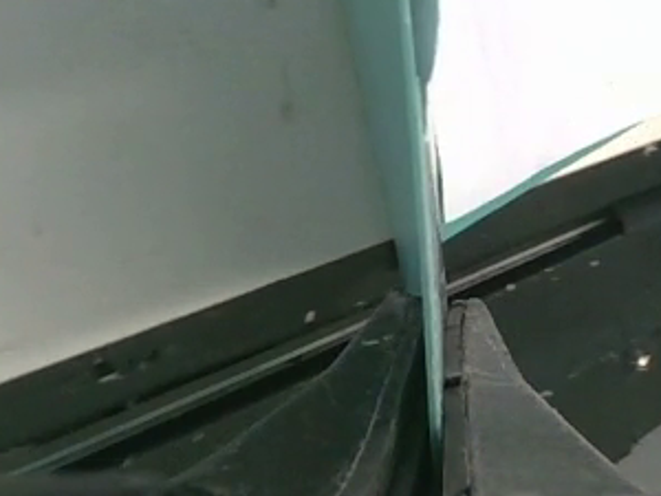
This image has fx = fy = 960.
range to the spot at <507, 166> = 39.0 centimetres.
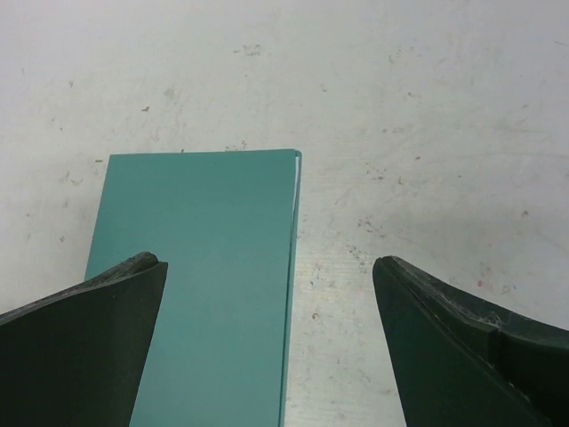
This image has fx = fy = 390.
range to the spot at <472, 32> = 41.0 centimetres.
